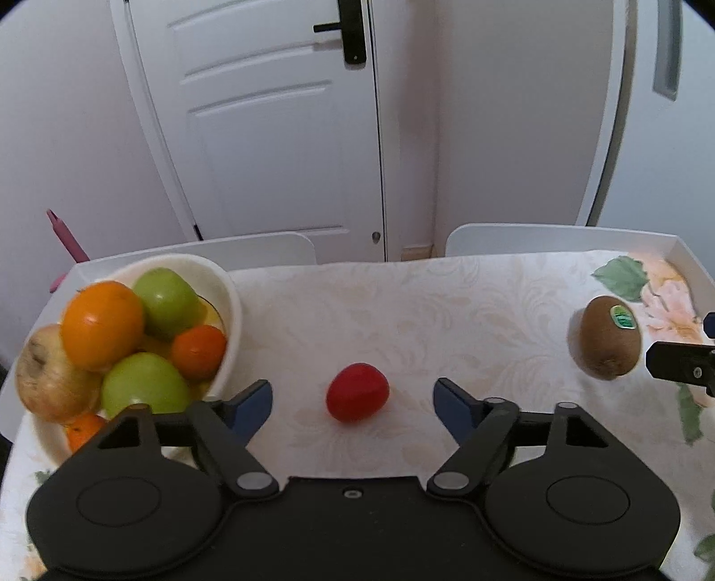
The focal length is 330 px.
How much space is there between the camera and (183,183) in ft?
3.60

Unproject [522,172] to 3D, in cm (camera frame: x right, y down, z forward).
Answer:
(26.1, -21.0, 43.7)

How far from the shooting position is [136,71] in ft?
2.39

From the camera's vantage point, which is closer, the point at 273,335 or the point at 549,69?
the point at 273,335

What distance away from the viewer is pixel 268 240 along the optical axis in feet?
0.83

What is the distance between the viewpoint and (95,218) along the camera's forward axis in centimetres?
73.5

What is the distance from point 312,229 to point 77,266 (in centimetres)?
105.7

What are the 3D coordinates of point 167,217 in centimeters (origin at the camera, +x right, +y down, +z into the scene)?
(-73.0, -35.6, 112.5)

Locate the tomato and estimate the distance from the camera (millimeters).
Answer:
(356,391), 171 millimeters

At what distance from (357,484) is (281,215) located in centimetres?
126.0

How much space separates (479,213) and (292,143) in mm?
676

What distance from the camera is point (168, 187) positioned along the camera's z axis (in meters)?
1.09

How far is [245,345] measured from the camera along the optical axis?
226 millimetres

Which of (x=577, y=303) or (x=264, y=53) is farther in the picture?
(x=264, y=53)

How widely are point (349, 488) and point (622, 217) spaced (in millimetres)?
431

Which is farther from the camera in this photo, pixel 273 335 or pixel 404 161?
pixel 404 161

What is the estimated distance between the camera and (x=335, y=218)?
124.2cm

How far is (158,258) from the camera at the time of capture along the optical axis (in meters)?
0.25

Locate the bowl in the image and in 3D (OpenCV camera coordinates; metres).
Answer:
(224, 295), at (-0.092, -0.009, 0.225)
